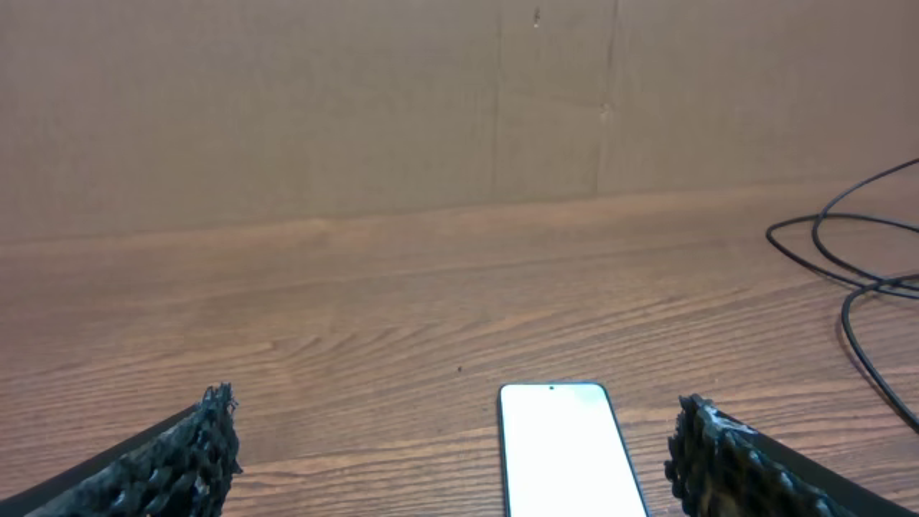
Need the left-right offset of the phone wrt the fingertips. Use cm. Right 6.4cm
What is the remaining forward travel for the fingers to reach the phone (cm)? ~11.9cm
